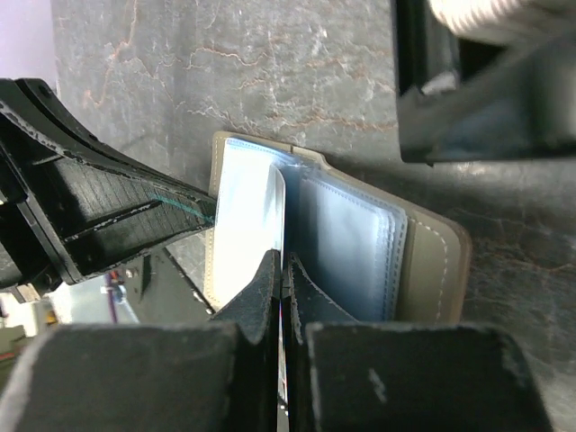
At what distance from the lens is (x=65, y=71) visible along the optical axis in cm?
43.3

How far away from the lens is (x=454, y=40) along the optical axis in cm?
6.0

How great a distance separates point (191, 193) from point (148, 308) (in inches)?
7.53

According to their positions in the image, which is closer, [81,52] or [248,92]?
[248,92]

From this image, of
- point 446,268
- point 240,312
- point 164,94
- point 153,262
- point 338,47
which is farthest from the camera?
point 153,262

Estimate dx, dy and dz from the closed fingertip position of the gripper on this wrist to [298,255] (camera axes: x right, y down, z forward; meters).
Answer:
(0.007, -0.001, 0.003)

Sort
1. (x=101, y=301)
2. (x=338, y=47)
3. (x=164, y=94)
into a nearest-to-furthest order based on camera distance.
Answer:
1. (x=338, y=47)
2. (x=164, y=94)
3. (x=101, y=301)

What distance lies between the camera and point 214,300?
0.781ft

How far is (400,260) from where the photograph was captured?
0.373ft

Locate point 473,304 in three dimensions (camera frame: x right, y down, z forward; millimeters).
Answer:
(59, 28, 111)

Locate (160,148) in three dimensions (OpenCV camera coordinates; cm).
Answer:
(-9.4, -5.1, 26.3)

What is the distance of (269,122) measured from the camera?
168 millimetres

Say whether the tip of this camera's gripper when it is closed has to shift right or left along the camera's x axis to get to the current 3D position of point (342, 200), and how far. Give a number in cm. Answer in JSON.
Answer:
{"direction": "right", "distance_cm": 2.3}

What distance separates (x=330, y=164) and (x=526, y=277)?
3.07 inches

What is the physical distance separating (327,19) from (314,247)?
0.089m

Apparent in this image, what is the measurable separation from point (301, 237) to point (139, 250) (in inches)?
3.70

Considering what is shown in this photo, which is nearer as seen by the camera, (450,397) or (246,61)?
(450,397)

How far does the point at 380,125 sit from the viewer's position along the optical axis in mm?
124

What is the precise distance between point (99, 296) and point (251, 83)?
0.416 meters

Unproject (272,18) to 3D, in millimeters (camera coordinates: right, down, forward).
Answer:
(-6, -88, 155)

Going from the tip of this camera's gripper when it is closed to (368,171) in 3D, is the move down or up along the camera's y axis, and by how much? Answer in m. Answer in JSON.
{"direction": "up", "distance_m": 0.035}

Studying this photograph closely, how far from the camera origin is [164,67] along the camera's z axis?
0.237m

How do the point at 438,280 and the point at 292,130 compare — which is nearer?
the point at 438,280

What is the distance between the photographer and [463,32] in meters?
0.052

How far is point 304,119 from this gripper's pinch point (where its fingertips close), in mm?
60

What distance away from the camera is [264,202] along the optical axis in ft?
0.563

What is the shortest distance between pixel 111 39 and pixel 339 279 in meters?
0.298
